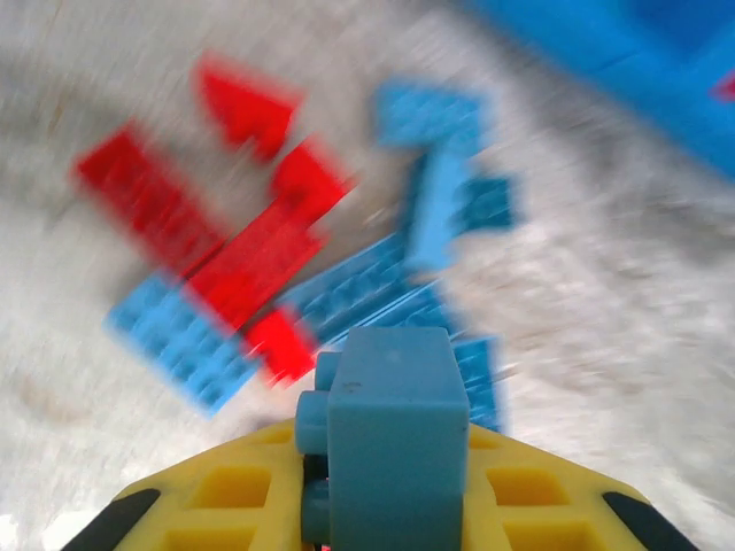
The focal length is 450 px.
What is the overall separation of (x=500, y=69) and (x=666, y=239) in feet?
0.568

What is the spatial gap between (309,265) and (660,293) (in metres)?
0.253

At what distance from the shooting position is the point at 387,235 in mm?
254

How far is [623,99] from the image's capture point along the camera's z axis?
279mm

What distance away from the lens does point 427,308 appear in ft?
0.777

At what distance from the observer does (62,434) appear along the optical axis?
0.201 metres

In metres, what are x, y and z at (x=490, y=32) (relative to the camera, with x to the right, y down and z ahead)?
(0.074, -0.154, 0.283)

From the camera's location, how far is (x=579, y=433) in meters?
0.292

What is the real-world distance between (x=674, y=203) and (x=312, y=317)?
0.929 feet

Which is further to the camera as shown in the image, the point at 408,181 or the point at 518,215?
the point at 518,215

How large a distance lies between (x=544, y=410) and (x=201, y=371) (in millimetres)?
207

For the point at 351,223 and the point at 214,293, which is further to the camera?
the point at 351,223

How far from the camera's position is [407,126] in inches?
9.47

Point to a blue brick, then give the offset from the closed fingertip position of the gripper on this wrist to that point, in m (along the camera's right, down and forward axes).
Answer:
[397, 419], offset (0.002, -0.017, -0.037)

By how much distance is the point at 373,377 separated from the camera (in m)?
0.063

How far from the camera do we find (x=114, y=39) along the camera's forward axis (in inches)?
8.42

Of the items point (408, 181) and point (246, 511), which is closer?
point (246, 511)

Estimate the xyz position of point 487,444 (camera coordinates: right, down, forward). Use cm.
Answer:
(2.0, 2.9, 7.8)
